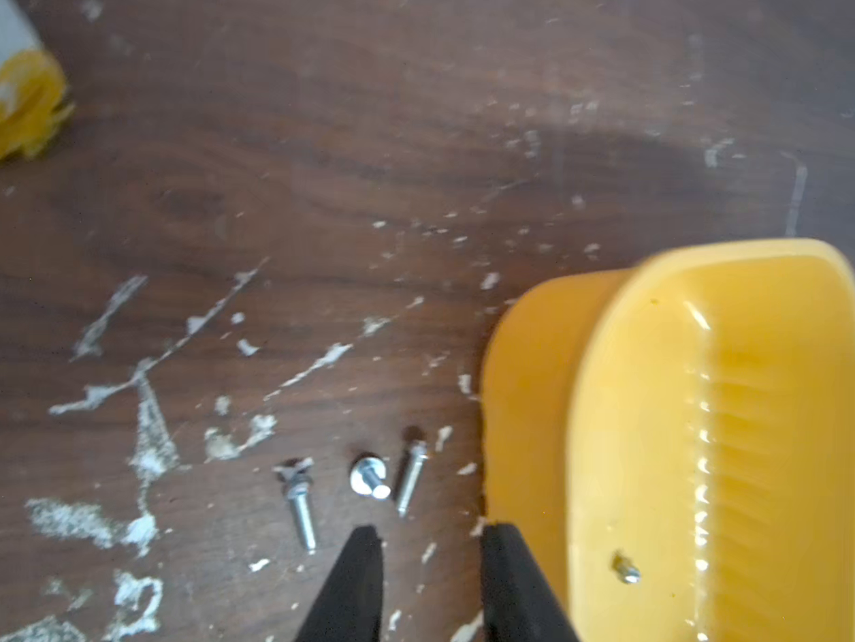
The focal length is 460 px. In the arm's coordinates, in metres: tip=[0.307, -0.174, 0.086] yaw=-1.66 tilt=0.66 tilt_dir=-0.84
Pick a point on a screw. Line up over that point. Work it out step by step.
Screw: at (418, 457)
Where the gripper would land: (330, 446)
Offset right in the image ≈ 0.032 m
Offset up in the image ≈ -0.007 m
Image right, in the arm's axes = (cos(yaw), sin(yaw)) = (cos(-1.66), sin(-1.66)) = (-0.089, -0.996)
Image up, in the arm's axes = (-sin(yaw), cos(yaw)) = (0.996, -0.089)
Move = offset right × image right + offset up × image up = 0.032 × (-0.089, -0.996) + (-0.007) × (0.996, -0.089) = (-0.010, -0.031) m
Goal = tip + move = (0.307, -0.174) + (-0.010, -0.031) = (0.297, -0.205) m
Length of the move = √((-0.010)² + (-0.031)²) = 0.033 m
Lined up already (within 0.02 m)? 0.033 ≥ 0.02, so no
